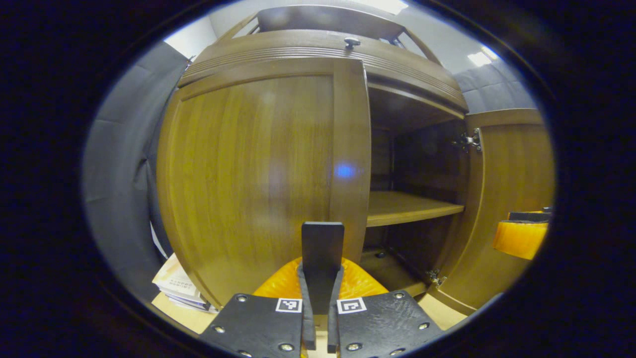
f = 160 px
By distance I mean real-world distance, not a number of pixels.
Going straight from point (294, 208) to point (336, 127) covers 0.106 m.
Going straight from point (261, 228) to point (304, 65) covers 0.227 m.
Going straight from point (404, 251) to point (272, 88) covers 0.649 m.
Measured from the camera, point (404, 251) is 0.466 m away.
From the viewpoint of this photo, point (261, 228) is 0.166 m away.
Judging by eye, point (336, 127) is 0.152 m from the camera.
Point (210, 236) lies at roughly 0.166 m from the camera.
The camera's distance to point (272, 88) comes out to 0.151 m.
